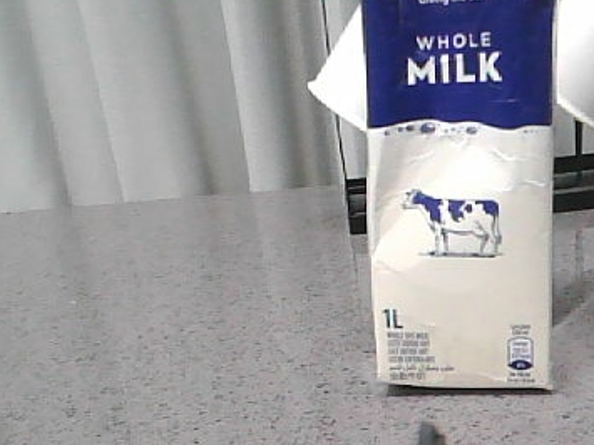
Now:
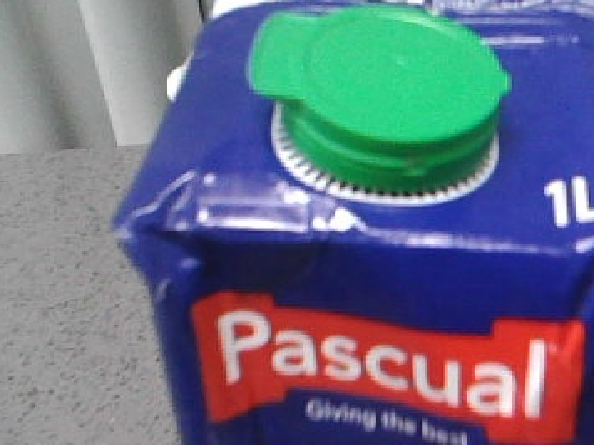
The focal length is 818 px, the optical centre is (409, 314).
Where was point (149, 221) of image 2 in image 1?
out of view
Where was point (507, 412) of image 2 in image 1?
out of view
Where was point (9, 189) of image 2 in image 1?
[177, 209]
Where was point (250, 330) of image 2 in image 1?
out of view
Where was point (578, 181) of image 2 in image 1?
out of view
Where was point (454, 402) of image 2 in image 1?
out of view
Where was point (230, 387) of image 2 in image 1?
out of view
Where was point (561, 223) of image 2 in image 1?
out of view
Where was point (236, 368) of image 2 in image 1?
out of view
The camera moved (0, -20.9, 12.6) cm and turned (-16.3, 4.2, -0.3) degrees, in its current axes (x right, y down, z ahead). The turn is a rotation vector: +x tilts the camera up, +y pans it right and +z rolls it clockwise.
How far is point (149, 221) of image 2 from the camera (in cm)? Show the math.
In image 1: out of view, so can't triangulate
Depth by eye: about 11.0 cm
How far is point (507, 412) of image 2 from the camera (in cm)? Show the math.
In image 1: out of view, so can't triangulate
Depth by eye: about 11.6 cm
